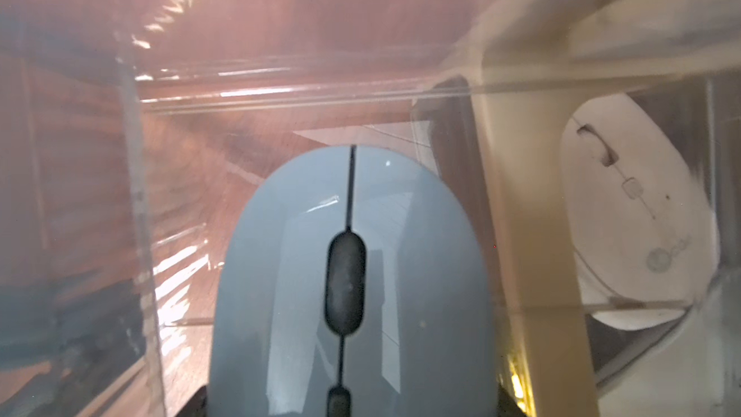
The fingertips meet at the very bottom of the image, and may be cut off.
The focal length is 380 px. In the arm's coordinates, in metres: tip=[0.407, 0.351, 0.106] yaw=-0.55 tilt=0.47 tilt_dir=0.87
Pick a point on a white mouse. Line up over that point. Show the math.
White mouse: pixel (353, 404)
Spot straight below the gripper: (359, 410)
Offset right in the image ≈ -0.004 m
Offset up in the image ≈ 0.012 m
Image right, in the arm's axes = (cos(yaw), sin(yaw)) = (cos(-0.55), sin(-0.55)) = (0.853, -0.523)
Image up, in the arm's axes = (-sin(yaw), cos(yaw)) = (0.523, 0.853)
Move = offset right · image right + offset up · image up = -0.004 · (0.853, -0.523) + 0.012 · (0.523, 0.853) = (0.003, 0.012) m
Goal = tip + move = (0.407, 0.351) + (0.003, 0.012) = (0.410, 0.363) m
Distance to move = √(0.003² + 0.012²) = 0.012 m
Lined up already (within 0.02 m)? 0.012 < 0.02, so yes
